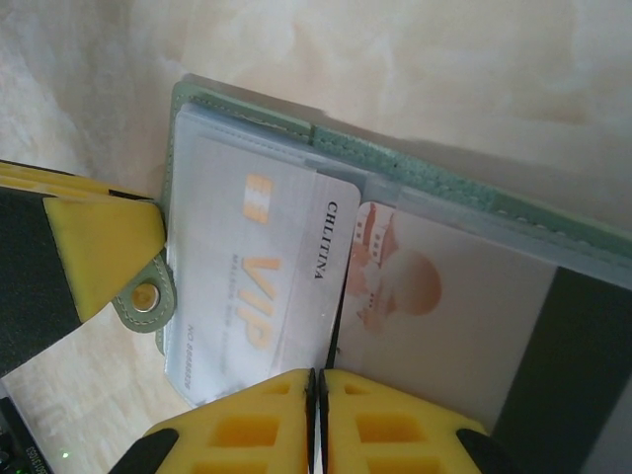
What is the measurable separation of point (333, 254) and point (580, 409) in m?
0.051

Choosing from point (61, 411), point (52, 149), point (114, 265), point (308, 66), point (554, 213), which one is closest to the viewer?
point (554, 213)

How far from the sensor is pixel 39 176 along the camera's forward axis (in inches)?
4.99

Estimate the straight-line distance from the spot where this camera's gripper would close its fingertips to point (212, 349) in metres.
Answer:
0.040

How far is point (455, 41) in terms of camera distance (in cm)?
7.0

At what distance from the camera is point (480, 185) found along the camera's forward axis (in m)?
0.071

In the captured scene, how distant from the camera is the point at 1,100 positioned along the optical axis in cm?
23.5

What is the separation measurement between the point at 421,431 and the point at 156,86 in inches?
5.11

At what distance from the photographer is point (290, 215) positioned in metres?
0.090

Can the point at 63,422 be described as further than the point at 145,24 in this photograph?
Yes

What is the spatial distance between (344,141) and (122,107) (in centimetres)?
10.4

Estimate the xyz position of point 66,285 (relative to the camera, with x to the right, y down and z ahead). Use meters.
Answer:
(-0.066, 0.012, 0.102)

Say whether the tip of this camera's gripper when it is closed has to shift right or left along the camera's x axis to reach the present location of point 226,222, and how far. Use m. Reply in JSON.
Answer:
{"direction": "left", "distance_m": 0.025}

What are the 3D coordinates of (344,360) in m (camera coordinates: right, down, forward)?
(0.006, 0.027, 0.087)

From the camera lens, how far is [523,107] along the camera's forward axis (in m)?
0.066

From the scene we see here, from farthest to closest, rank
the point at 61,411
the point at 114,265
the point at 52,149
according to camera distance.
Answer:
the point at 61,411 → the point at 52,149 → the point at 114,265

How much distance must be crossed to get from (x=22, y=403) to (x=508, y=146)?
17.51 inches

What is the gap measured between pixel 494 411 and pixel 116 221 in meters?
0.106

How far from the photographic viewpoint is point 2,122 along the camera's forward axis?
24.3 cm

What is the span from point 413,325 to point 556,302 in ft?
0.083

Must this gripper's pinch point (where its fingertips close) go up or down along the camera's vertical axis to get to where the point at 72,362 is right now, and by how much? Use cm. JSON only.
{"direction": "down", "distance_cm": 4.1}

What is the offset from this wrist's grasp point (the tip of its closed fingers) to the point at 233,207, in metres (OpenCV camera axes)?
(-0.022, -0.044, 0.009)

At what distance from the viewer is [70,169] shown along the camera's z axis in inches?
7.45

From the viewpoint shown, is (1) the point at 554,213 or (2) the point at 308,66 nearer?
(1) the point at 554,213

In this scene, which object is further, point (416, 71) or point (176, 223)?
point (176, 223)

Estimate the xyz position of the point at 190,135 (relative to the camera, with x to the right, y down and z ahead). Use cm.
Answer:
(-3.6, -3.0, 11.0)

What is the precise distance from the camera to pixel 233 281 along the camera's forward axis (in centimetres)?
10.6
